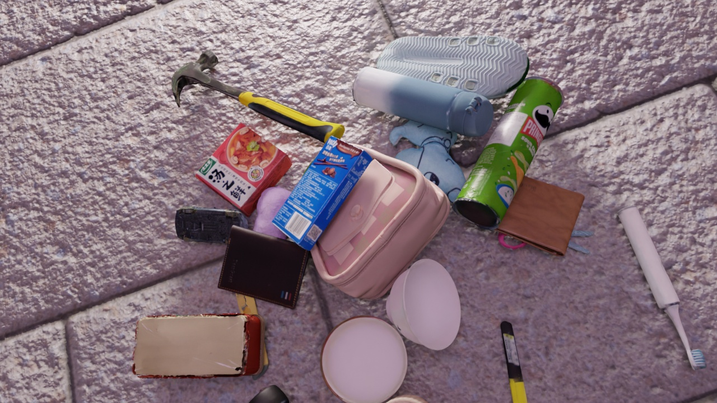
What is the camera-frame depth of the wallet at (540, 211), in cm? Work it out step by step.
Edges: (510, 204), (574, 226)
Physical size parallel to the image plane ≈ 9.6 cm
Apparent size = √((574 - 510)² + (226 - 204)²) = 68 px
Focal length ≈ 510 px
Distance = focal length · physical size / apparent size = 510 · 9.6 / 68 = 72.0 cm
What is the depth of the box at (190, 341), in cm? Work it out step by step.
Edges: (135, 345), (263, 345)
Physical size parallel to the image plane ≈ 17.7 cm
Apparent size = 263 - 135 = 128 px
Distance = focal length · physical size / apparent size = 510 · 17.7 / 128 = 70.5 cm
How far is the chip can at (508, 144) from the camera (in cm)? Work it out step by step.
Edges: (549, 80), (471, 222)
Physical size parallel to the image plane ≈ 23.1 cm
Apparent size = √((549 - 471)² + (222 - 80)²) = 162 px
Distance = focal length · physical size / apparent size = 510 · 23.1 / 162 = 72.7 cm
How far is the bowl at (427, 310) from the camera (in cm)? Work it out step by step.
Edges: (427, 258), (428, 348)
Physical size parallel to the image plane ≈ 12.1 cm
Apparent size = √((428 - 427)² + (348 - 258)²) = 90 px
Distance = focal length · physical size / apparent size = 510 · 12.1 / 90 = 68.6 cm
